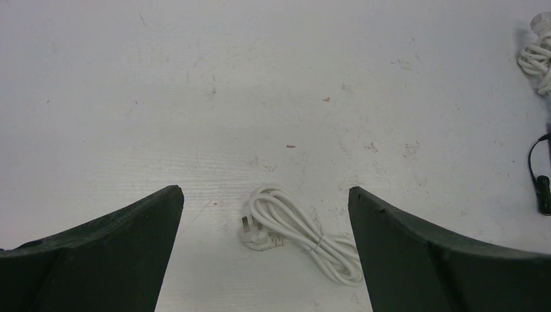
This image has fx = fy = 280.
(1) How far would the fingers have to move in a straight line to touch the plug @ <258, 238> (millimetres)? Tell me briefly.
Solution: 212 mm, roughly.
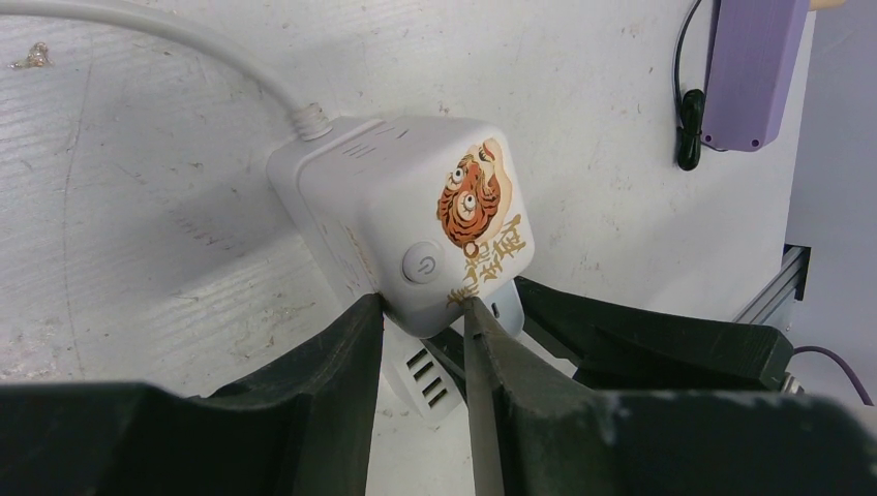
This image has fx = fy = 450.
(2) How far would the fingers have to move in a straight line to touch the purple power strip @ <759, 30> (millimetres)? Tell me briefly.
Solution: 364 mm, roughly.
